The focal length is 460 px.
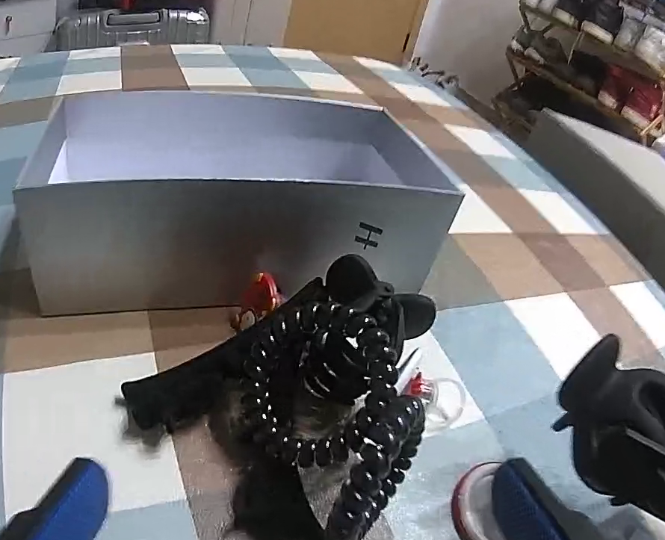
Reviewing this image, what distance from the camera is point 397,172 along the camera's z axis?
0.25m

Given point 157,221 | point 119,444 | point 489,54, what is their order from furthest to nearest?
1. point 489,54
2. point 157,221
3. point 119,444

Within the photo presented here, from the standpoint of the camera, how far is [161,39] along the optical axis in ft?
3.92

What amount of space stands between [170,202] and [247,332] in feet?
0.18

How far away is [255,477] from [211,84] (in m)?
0.39

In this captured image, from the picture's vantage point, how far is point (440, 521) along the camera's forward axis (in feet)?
0.47

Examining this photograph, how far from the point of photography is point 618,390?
4.85 inches

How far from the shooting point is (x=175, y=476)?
13.4cm

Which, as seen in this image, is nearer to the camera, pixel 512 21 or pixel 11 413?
pixel 11 413

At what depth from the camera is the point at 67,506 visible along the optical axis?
0.235 ft

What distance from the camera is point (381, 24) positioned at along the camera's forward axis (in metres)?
2.18

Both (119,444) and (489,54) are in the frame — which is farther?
(489,54)

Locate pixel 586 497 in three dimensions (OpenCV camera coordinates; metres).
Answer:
(0.116, 0.096, 0.164)

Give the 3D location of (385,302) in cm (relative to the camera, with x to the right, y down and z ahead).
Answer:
(1.8, 1.1, 16.0)

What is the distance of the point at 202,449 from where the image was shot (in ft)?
0.48

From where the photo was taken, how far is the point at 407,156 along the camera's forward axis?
23.9 centimetres

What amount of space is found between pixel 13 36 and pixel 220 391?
5.430ft

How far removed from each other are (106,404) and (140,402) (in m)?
0.02

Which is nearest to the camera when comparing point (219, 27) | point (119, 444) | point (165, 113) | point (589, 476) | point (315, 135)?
point (589, 476)

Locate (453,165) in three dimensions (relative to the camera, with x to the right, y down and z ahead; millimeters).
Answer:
(106, -94, 390)

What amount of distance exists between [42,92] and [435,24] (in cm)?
237.8

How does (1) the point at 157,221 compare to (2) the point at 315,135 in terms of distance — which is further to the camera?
(2) the point at 315,135

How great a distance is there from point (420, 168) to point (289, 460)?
0.513ft
